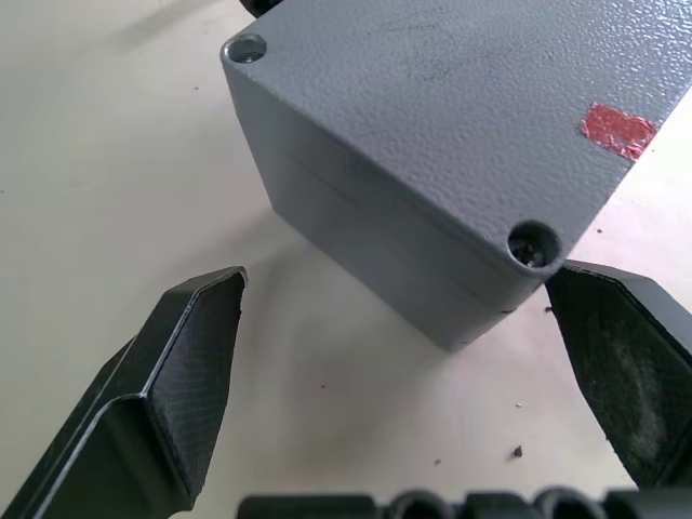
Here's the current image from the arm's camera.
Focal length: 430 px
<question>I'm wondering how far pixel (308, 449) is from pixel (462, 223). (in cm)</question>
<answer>The distance is about 6.8 cm.</answer>
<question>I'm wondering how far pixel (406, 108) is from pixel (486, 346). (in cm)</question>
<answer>The distance is about 6.8 cm.</answer>
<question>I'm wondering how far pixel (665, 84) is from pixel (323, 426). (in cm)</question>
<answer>The distance is about 9.8 cm.</answer>
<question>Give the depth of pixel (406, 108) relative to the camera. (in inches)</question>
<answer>About 2.8 in.</answer>
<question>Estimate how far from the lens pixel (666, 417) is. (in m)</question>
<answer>The depth is 0.063 m.</answer>
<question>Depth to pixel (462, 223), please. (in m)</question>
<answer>Maybe 0.062 m.</answer>
